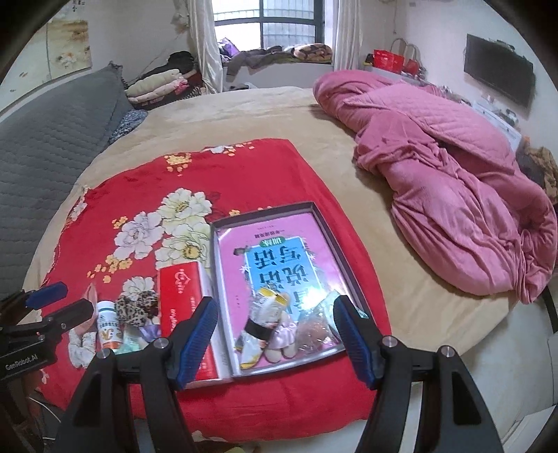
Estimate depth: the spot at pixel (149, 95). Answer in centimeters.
around 124.9 centimeters

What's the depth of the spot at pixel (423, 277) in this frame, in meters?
around 0.364 meters

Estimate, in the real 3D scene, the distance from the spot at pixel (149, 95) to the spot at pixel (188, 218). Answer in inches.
around 66.1 inches

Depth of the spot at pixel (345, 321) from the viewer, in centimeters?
around 9.5 centimeters

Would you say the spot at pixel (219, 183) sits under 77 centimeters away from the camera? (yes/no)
yes

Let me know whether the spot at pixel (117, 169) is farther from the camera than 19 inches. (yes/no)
yes

